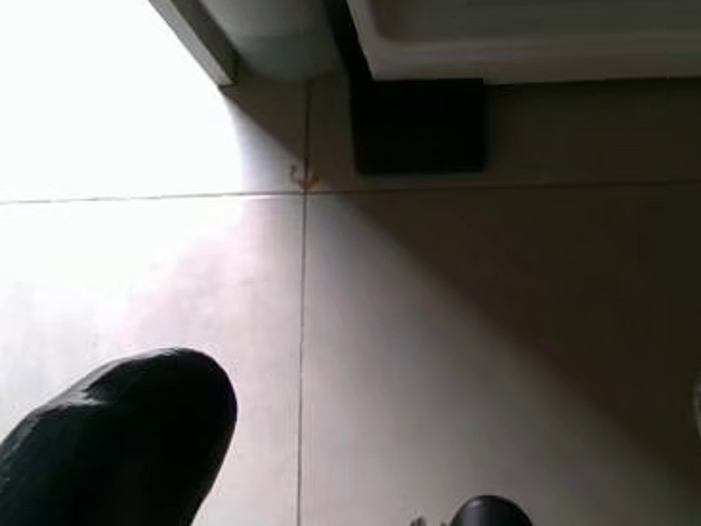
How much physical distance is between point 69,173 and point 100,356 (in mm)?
175

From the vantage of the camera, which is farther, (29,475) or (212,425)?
(212,425)

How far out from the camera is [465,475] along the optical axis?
607 mm

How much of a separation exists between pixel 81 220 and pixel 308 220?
21.3cm

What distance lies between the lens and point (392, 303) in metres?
0.65

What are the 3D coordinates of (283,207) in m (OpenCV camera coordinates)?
(-0.057, -0.048, 0.688)

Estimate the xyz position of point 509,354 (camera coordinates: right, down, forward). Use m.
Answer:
(0.131, 0.076, 0.621)

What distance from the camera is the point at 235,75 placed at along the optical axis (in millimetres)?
718

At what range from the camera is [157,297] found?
696mm

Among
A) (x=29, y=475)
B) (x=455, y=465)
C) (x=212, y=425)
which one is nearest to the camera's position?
(x=29, y=475)

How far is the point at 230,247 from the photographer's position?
69.1cm

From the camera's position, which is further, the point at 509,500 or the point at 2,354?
the point at 2,354

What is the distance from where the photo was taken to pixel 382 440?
0.63 m

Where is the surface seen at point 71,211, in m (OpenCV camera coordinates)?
(-0.253, -0.046, 0.732)

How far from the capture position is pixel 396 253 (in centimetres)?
65.8

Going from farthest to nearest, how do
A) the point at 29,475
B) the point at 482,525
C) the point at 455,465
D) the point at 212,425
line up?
the point at 455,465 > the point at 482,525 > the point at 212,425 > the point at 29,475

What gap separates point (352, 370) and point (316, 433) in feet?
0.20

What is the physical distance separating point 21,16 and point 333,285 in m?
0.42

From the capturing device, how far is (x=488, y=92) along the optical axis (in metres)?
0.66

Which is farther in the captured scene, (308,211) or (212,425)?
(308,211)

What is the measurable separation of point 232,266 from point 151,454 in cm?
61.4

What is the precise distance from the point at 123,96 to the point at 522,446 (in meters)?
0.48

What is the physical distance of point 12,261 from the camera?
73.5cm
